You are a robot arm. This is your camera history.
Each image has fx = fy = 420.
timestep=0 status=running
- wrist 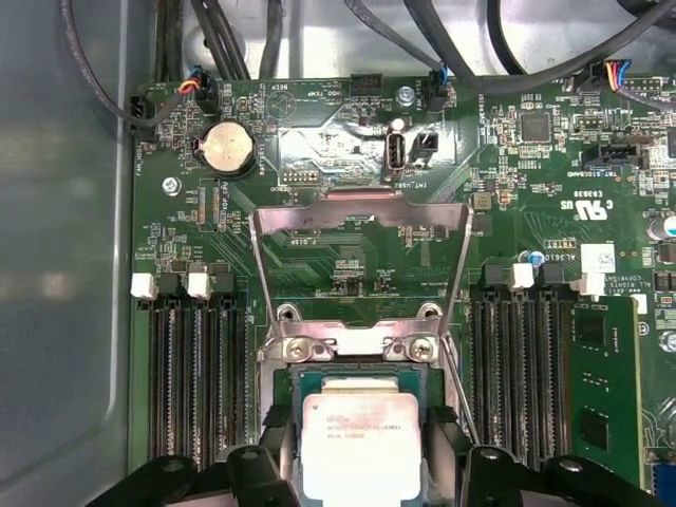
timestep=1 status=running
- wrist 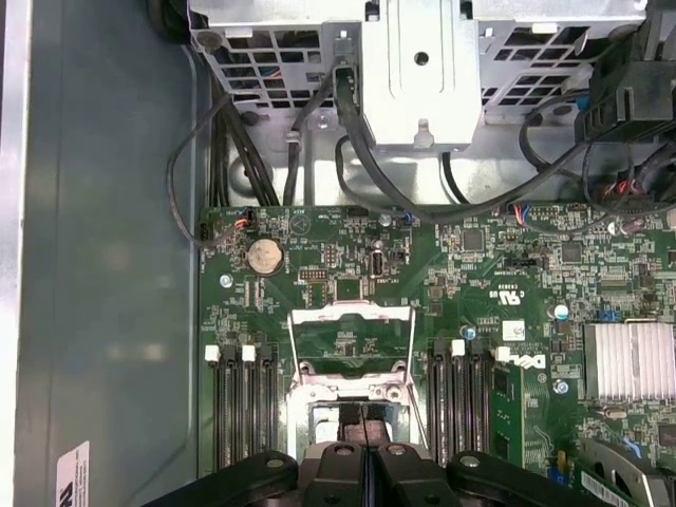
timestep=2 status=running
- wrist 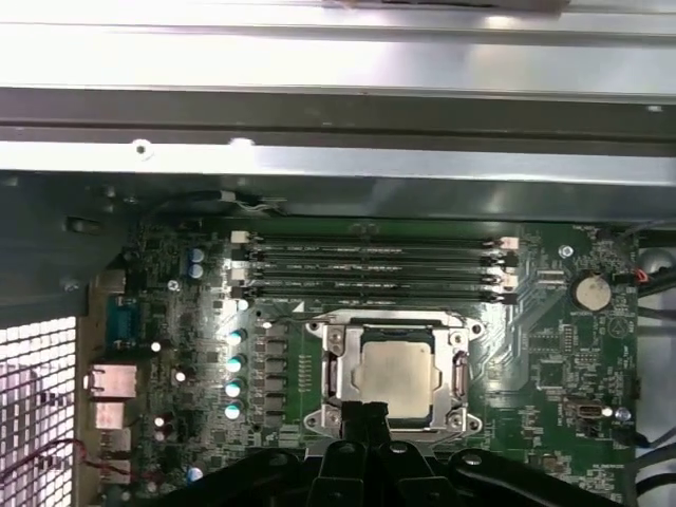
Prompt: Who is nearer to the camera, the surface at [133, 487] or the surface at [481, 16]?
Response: the surface at [133, 487]

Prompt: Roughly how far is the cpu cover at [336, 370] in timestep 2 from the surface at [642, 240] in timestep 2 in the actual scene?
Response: 8.1 inches

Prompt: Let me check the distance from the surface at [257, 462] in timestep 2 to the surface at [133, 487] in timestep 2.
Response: 6.9 inches

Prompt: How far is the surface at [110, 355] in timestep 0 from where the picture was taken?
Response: 6.1 inches

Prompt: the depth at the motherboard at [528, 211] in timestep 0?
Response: 6.5 inches

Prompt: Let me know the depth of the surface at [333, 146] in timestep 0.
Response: 6.6 inches

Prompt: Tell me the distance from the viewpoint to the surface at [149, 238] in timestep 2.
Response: 9.6 inches

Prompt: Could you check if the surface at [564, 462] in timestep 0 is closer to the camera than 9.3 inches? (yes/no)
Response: yes

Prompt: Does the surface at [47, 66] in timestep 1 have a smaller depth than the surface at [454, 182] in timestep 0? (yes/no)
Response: yes

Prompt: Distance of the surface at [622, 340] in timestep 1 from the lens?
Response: 9.2 inches

